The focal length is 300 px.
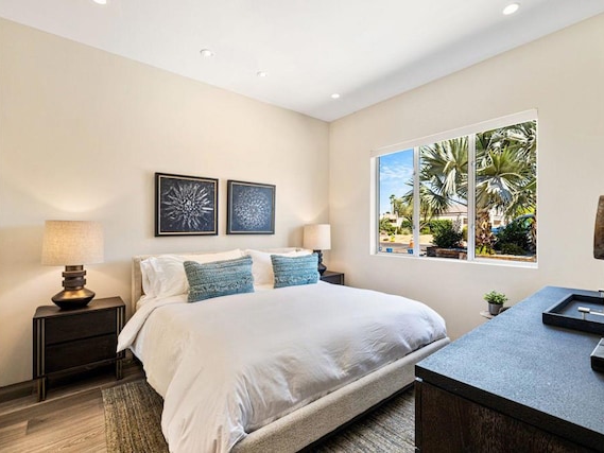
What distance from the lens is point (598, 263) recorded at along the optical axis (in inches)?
89.7

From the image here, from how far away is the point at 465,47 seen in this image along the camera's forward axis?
274 centimetres

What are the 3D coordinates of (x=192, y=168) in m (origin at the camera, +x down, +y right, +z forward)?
(-0.66, -1.23, 3.46)

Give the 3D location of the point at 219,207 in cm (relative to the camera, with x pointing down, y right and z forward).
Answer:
(-23, -98, 365)

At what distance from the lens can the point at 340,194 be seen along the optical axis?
4.55 m

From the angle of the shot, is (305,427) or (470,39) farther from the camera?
(470,39)

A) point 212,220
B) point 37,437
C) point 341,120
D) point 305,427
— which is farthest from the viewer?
point 341,120

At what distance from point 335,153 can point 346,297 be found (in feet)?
8.70

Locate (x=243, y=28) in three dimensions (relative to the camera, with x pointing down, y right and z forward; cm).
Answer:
(-165, -48, 254)

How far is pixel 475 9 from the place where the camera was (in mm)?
2251

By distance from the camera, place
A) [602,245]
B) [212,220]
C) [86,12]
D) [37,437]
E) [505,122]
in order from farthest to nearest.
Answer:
[212,220] > [505,122] > [86,12] > [37,437] > [602,245]

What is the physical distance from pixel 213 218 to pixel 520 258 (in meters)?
3.23

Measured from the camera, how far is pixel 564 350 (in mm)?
867

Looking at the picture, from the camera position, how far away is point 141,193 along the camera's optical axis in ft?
10.3

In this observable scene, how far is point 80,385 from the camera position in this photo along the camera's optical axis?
2.58 meters

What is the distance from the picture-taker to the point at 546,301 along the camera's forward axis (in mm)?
1400

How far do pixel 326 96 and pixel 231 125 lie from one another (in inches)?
48.7

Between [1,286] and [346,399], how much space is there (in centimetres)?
280

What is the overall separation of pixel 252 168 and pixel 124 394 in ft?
8.75

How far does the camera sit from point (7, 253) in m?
2.52

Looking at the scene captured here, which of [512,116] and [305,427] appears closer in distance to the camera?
[305,427]

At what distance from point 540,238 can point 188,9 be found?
11.3 ft

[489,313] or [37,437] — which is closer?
[37,437]
